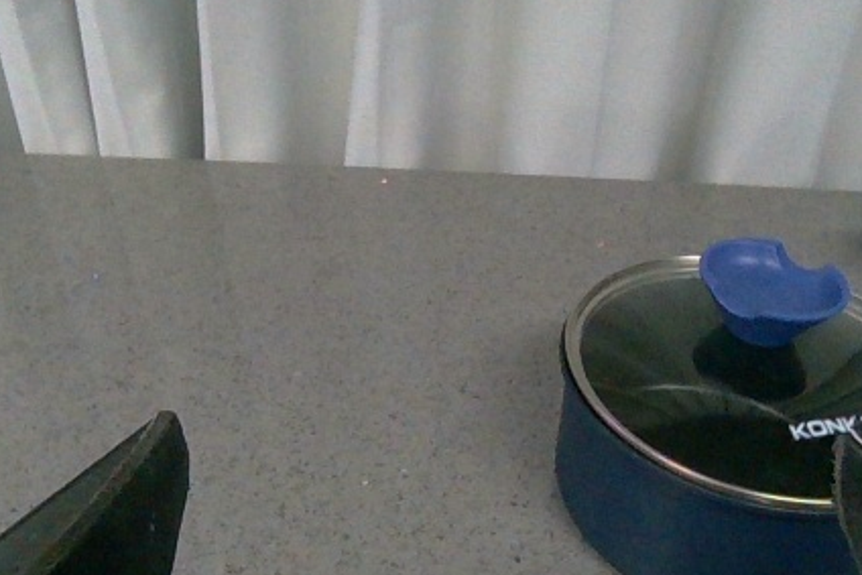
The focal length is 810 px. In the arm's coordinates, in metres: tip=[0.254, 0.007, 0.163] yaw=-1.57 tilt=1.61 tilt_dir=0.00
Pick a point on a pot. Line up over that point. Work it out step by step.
Pot: at (696, 519)
Spot straight below the gripper: below the picture
Offset right in the picture ~ 0.102 m
Offset up in the picture ~ 0.157 m
Picture right, in the arm's axes = (cos(yaw), sin(yaw)) = (cos(-1.57), sin(-1.57)) = (0.001, -1.000)
Picture up, in the arm's axes = (-sin(yaw), cos(yaw)) = (1.000, 0.001)
Move = offset right * picture right + offset up * picture up = 0.102 * (0.001, -1.000) + 0.157 * (1.000, 0.001) = (0.157, -0.102) m
Target = tip + move = (0.254, 0.007) + (0.157, -0.102) = (0.411, -0.095) m
Length of the move = sqrt(0.157**2 + (-0.102)**2) = 0.187 m
Already lined up (within 0.02 m)? 0.187 >= 0.02, so no
